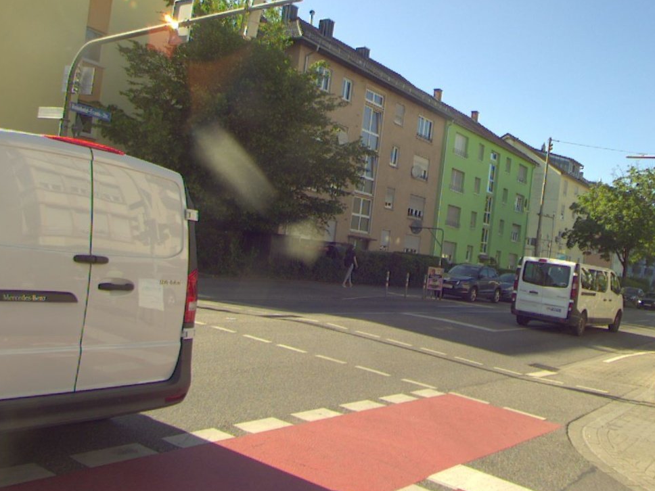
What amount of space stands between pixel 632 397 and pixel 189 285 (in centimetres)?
801

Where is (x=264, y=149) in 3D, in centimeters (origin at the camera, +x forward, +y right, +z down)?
(2445, -224, -336)

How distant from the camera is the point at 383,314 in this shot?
17.1 metres

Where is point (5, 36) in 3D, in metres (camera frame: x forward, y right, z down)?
(24.10, -11.02, -6.94)

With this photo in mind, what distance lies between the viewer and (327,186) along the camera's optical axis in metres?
26.7

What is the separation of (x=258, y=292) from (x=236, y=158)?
4.05 metres

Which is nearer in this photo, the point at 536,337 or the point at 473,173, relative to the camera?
the point at 536,337

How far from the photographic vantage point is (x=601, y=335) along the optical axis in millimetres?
19389

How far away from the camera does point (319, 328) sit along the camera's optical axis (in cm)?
1234

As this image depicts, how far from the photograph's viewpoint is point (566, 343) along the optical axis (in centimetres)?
1604

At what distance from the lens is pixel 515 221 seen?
6160 centimetres

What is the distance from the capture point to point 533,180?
64.4 metres

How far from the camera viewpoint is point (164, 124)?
2196 cm

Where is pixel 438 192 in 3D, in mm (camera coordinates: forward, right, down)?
(49414, 8341, -3833)

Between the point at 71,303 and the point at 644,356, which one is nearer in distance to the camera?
the point at 71,303

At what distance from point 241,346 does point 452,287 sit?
19808 millimetres

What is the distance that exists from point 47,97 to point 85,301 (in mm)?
24216

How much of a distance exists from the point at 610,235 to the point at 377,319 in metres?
44.2

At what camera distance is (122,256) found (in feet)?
12.6

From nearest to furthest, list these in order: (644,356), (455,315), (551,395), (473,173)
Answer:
(551,395), (644,356), (455,315), (473,173)

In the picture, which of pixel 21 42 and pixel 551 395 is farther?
pixel 21 42

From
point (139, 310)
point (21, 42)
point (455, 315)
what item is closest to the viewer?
point (139, 310)

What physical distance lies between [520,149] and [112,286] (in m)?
75.2
